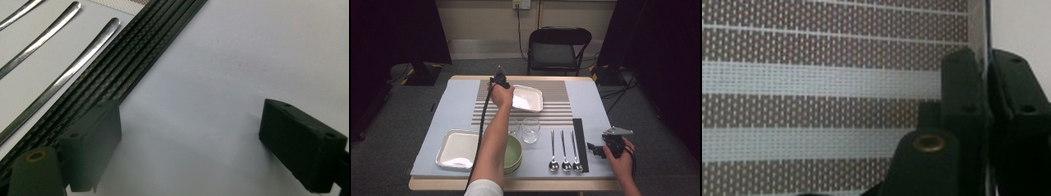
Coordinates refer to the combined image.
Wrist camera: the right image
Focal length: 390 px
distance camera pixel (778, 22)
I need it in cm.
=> 14.5cm
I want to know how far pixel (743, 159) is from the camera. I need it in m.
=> 0.143m
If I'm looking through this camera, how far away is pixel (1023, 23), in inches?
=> 6.5in
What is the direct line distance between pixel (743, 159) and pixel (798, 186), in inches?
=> 0.8in
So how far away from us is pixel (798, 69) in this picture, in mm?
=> 146mm
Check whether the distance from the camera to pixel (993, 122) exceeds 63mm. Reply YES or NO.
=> YES
